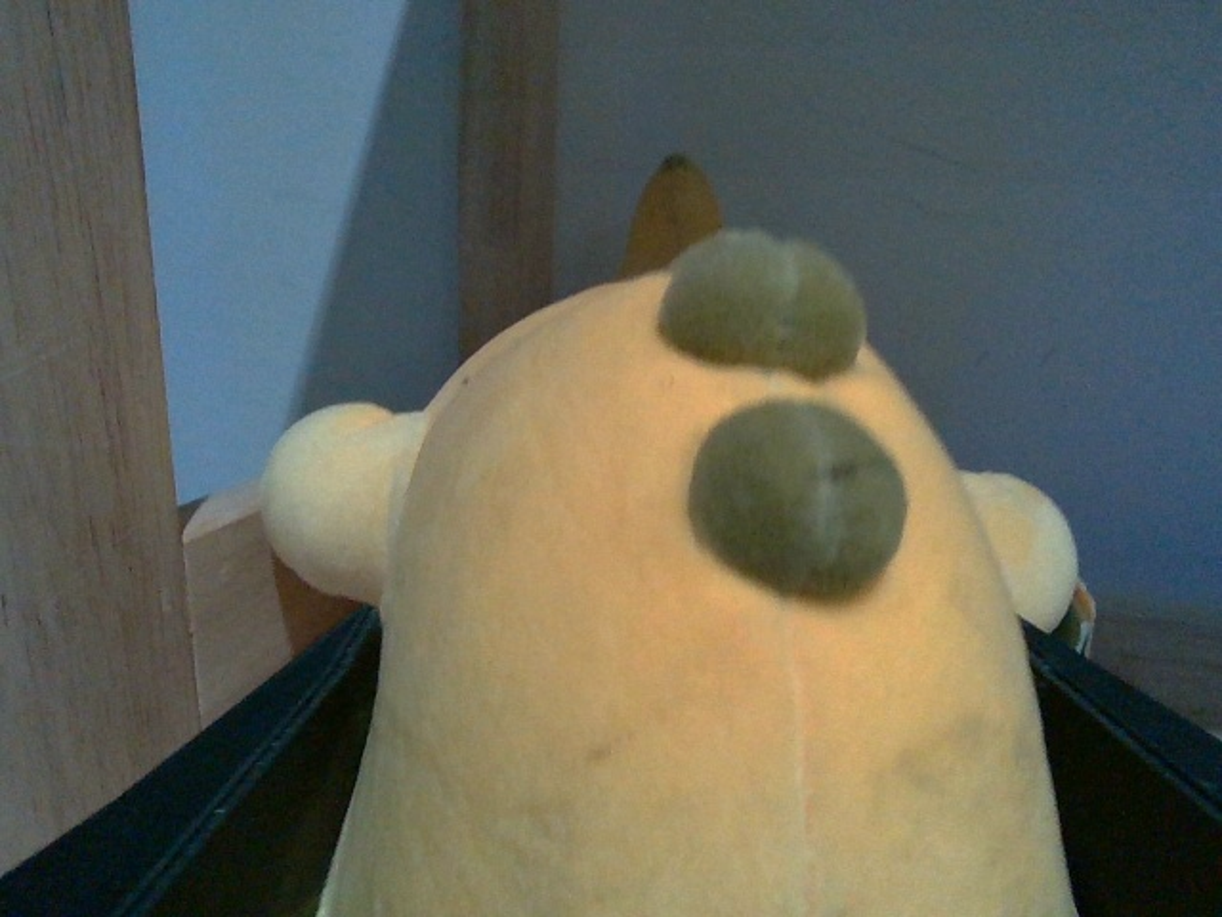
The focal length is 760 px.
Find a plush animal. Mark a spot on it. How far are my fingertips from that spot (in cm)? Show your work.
Where the fingertips would meet: at (670, 637), depth: about 10.0 cm
Plush animal: at (669, 648), depth: about 6.5 cm
Ahead = object depth - fingertip depth = 6.5 - 10.0 = -3.5 cm
Right of the fingertips: about -0.3 cm
Down from the fingertips: about -0.7 cm
Straight-line distance = sqrt(ahead^2 + right^2 + down^2) = sqrt((-3.5)^2 + (-0.3)^2 + (-0.7)^2) = 3.6 cm
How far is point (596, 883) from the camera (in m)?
0.06
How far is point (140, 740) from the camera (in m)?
0.16
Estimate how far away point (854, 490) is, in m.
0.07
